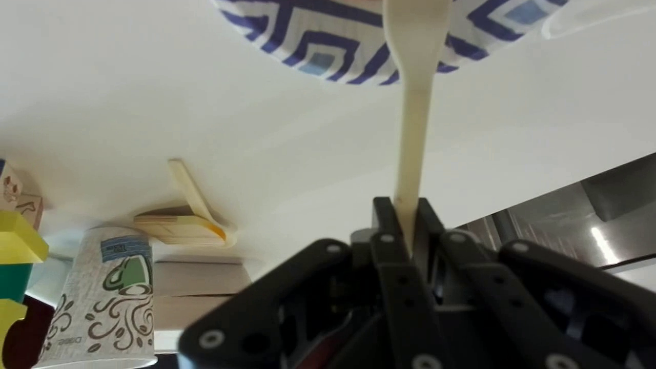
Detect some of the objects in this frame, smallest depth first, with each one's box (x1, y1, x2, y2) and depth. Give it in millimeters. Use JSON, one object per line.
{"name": "wooden utensil", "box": [383, 0, 452, 252], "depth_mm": 135}
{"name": "yellow plastic block", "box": [0, 211, 49, 264], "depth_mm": 252}
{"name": "wooden toy block", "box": [0, 159, 23, 211], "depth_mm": 252}
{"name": "wooden toy block", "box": [15, 194, 44, 230], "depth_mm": 278}
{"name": "paper coffee cup", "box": [34, 227, 157, 369], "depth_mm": 297}
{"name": "yellow plastic block", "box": [0, 299, 27, 369], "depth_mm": 302}
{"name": "green block", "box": [0, 264, 33, 303], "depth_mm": 310}
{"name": "white cardboard box", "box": [153, 296, 229, 354], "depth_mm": 399}
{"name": "white cardboard box", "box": [153, 262, 251, 297], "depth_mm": 417}

